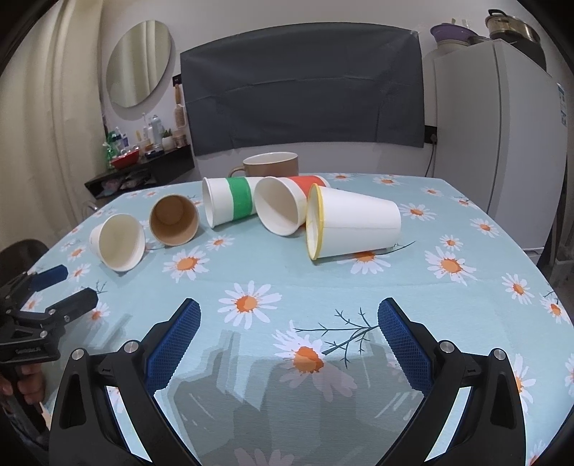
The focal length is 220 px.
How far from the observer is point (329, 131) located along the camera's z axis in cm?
88.5

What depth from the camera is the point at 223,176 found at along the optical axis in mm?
1090

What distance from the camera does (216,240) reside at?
0.280 meters

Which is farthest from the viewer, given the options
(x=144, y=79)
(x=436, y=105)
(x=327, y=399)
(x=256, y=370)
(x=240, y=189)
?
(x=144, y=79)

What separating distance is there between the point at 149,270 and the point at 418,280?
30.2cm

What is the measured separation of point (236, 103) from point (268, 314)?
1.008 meters

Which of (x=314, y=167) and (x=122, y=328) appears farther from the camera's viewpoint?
(x=314, y=167)

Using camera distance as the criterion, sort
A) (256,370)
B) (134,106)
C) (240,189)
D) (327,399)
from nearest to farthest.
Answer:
(327,399) < (256,370) < (240,189) < (134,106)

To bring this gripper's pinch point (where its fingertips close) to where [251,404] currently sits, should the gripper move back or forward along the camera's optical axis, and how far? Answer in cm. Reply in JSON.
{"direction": "back", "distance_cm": 2.1}

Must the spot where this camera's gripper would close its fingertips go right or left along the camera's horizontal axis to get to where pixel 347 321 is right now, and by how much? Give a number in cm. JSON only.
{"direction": "right", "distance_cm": 4.7}

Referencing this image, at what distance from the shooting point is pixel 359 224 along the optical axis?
197 millimetres

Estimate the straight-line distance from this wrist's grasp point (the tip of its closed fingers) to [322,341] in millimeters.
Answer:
50

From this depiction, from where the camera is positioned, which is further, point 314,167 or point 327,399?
point 314,167

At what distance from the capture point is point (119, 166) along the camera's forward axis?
2.758 feet

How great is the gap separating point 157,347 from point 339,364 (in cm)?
11.5

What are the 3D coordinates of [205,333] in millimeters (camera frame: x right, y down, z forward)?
(-66, 77, 159)

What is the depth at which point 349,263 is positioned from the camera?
0.722 feet

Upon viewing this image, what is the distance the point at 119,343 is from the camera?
0.141 m

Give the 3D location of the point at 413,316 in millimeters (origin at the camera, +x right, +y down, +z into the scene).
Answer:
(105, 64, 152)

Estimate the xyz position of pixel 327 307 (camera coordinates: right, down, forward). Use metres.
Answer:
(0.035, 0.057, 0.175)

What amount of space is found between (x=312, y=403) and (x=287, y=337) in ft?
0.184

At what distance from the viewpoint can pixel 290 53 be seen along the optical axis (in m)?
0.714

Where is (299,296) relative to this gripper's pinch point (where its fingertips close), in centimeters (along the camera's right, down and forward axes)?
(1.1, 1.4, 5.9)

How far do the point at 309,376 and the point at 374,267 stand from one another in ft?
0.426

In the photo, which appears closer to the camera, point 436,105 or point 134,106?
point 436,105

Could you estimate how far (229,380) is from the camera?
0.124 metres

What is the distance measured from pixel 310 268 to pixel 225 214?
5.49 inches
